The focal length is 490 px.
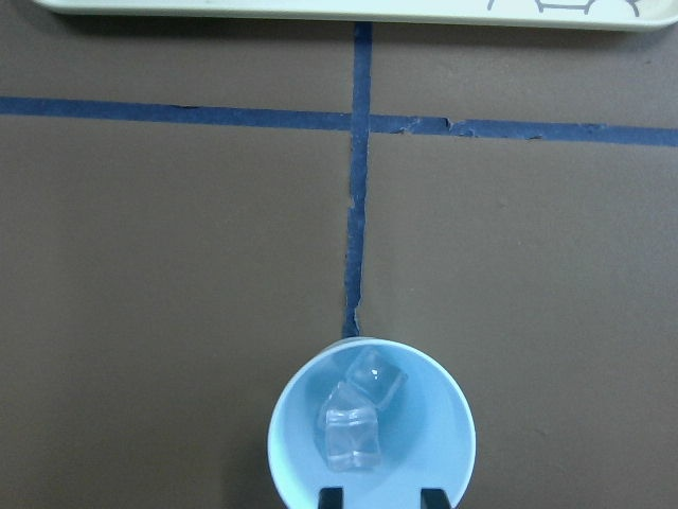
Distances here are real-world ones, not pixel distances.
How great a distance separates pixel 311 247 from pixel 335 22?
12.4cm

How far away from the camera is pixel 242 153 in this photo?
266mm

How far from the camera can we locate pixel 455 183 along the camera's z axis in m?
0.27

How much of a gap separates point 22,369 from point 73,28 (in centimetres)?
18.7

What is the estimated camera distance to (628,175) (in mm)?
270

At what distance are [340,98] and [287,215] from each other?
7.1cm

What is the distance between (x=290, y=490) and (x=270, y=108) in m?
0.19

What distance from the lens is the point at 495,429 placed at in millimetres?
263

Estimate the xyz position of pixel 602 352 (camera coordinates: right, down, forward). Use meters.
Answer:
(0.142, 0.054, 0.266)

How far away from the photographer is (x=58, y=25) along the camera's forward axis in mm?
267

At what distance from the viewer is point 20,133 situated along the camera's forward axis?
264 mm

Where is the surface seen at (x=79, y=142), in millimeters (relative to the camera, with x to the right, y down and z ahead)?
(-141, -60, 265)

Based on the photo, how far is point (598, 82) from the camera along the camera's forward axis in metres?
0.27

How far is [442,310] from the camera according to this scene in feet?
0.87

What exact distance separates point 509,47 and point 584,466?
0.23m

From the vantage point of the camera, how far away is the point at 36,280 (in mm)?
262

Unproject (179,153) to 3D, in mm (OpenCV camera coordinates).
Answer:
(-87, -54, 266)

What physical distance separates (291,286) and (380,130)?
0.10 meters
